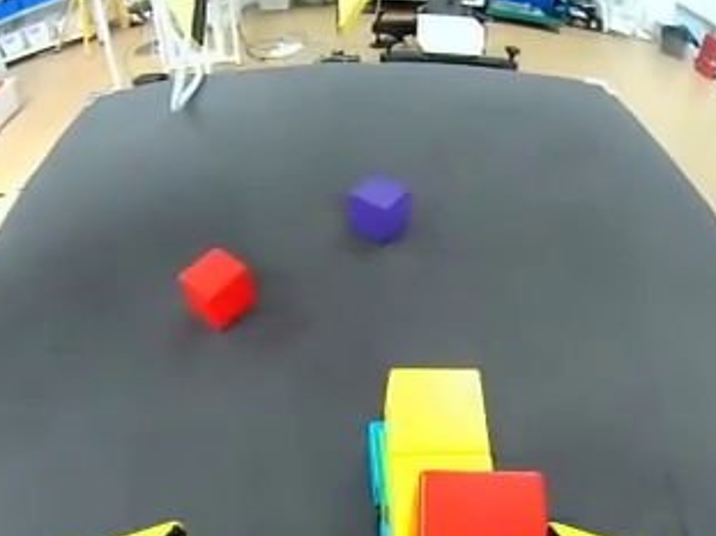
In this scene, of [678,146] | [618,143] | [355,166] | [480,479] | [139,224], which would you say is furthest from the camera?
[678,146]

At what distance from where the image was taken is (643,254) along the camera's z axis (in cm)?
32.4

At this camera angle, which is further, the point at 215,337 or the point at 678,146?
the point at 678,146

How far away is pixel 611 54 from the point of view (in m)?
3.030

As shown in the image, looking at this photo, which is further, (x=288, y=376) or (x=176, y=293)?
(x=176, y=293)

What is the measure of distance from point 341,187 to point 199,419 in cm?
20.9

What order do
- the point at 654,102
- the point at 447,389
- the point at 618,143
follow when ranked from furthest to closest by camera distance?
1. the point at 654,102
2. the point at 618,143
3. the point at 447,389

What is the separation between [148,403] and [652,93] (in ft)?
10.727

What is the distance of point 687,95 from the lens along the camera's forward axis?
8.687 ft

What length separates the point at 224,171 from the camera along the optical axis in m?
0.399

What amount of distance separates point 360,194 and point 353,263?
47 mm

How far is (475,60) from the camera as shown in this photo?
2.111m

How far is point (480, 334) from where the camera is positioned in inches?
10.68

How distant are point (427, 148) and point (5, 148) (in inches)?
112.11

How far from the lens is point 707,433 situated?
8.53 inches

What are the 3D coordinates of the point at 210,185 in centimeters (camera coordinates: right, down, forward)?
(-12.0, -7.1, 38.6)

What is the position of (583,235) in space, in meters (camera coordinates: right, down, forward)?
(0.166, -0.029, 0.336)

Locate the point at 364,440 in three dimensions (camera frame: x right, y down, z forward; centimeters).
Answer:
(0.3, 8.3, 22.6)

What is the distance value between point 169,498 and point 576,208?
1.136 ft

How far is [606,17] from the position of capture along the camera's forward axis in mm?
3373

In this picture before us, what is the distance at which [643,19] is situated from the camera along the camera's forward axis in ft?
11.392

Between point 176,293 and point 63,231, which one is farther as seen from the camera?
point 63,231

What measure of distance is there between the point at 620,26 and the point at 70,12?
469.4cm
